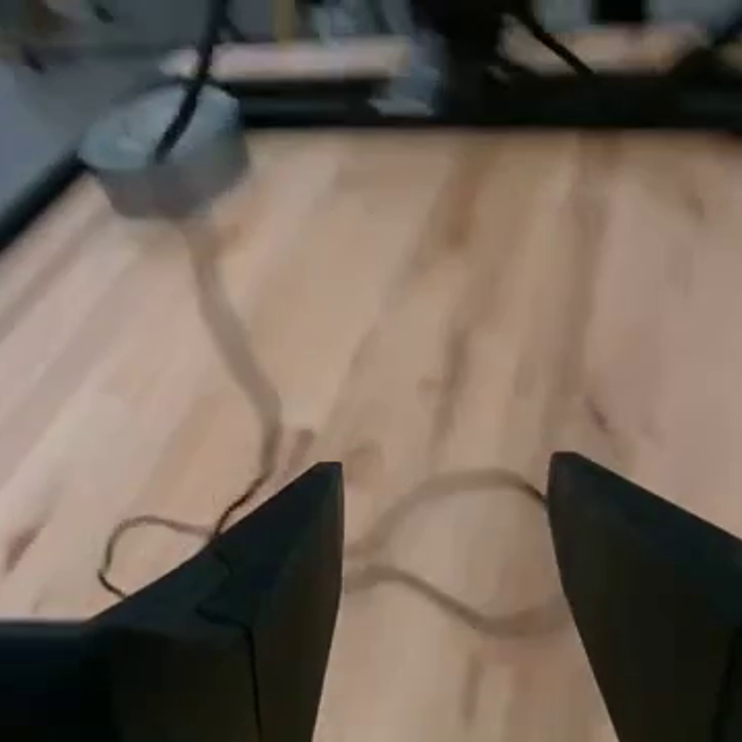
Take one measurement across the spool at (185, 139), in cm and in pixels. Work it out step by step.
True size ≈ 13.4 cm
Edges: (106, 193), (238, 105)
Size in pixels = √((238 - 106)² + (193 - 105)²) = 159 px
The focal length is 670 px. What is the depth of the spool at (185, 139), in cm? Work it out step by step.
Depth = focal length · true size / size in pixels = 670 · 13.4 / 159 = 56.5 cm
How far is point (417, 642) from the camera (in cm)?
29.2
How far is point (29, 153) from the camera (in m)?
2.426
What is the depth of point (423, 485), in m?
0.344
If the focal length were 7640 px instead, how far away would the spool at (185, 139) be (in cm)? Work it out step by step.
Depth = focal length · true size / size in pixels = 7640 · 13.4 / 159 = 643.9 cm
